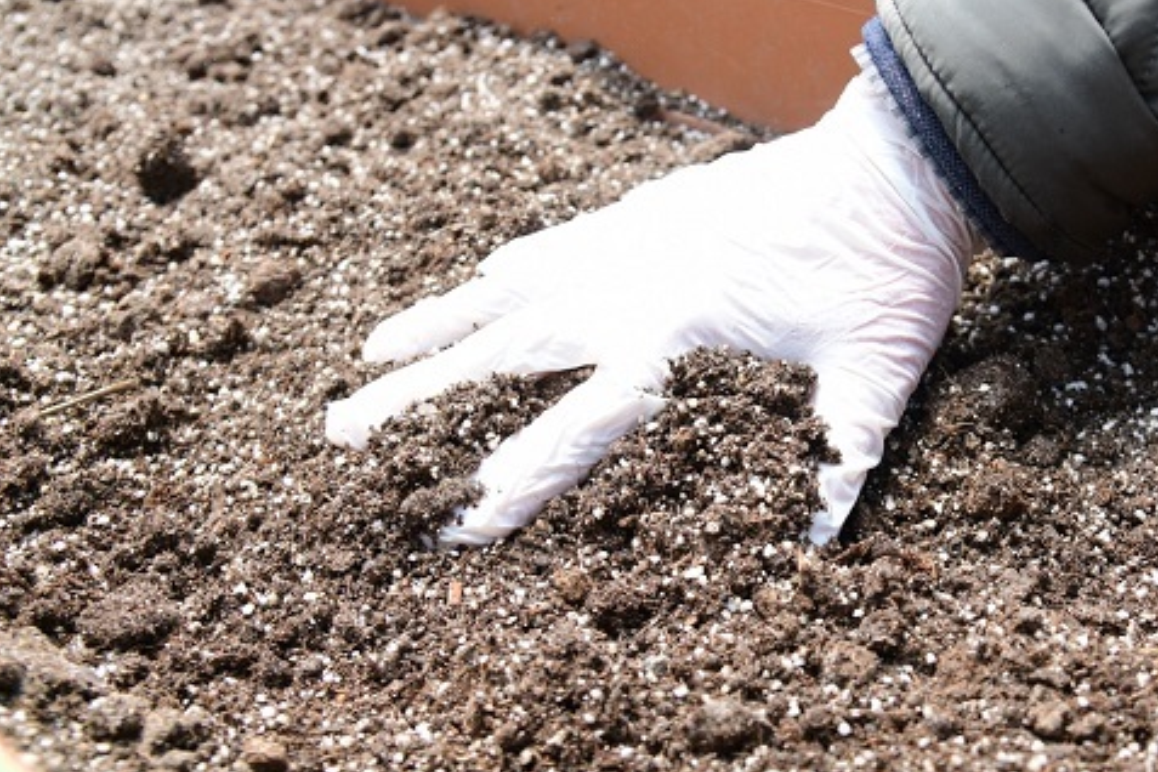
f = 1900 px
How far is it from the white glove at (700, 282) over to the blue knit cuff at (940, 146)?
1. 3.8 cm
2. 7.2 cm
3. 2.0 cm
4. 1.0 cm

2

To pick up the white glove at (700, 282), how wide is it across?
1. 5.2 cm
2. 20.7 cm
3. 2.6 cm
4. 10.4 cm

4

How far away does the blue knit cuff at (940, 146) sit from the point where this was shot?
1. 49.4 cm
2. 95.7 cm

1

